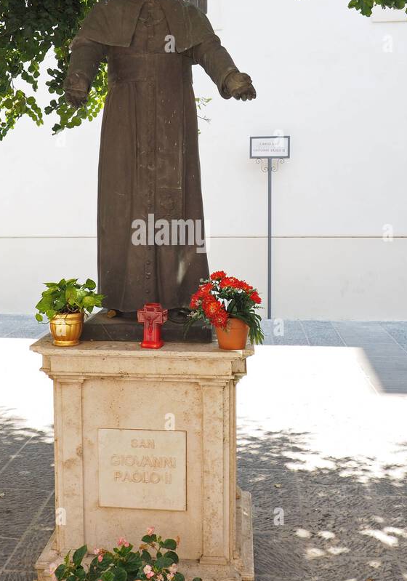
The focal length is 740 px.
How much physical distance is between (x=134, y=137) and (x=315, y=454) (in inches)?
124

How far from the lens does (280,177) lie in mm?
11147

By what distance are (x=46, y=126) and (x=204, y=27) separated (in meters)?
8.57

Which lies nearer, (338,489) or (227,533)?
(227,533)

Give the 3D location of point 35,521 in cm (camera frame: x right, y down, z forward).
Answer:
(-99, 135, 431)

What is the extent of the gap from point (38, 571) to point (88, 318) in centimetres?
117

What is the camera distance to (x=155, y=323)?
316 cm

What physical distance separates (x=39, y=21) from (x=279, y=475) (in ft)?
12.0

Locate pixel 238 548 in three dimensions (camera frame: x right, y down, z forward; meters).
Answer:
(0.16, 1.20, 3.47)

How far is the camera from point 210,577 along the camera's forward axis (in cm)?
325

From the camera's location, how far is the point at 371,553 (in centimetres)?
397

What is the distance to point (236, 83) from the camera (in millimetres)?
3287

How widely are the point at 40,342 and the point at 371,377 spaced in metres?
5.11

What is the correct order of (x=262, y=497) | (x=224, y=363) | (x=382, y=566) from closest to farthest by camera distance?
(x=224, y=363) < (x=382, y=566) < (x=262, y=497)

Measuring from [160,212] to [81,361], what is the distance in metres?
0.78

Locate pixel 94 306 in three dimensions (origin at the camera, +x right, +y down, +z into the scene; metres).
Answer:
(-0.49, 0.07, 3.27)

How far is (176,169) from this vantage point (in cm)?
340

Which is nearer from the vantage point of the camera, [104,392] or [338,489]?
[104,392]

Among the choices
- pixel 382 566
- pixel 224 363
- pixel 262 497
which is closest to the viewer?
pixel 224 363

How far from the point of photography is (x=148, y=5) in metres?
3.41

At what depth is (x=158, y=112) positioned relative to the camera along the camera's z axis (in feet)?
11.1

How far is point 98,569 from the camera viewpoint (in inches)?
118
